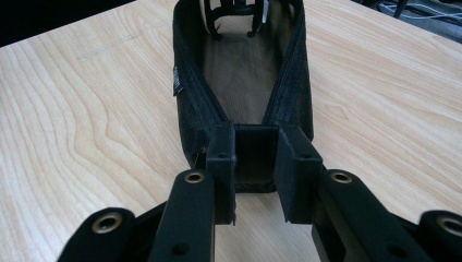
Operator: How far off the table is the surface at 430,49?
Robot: It's 0.0 cm up.
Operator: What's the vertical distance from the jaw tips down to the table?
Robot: The tips are 6.3 cm up.
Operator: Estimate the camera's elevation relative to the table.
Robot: The camera is at 15.7 cm.
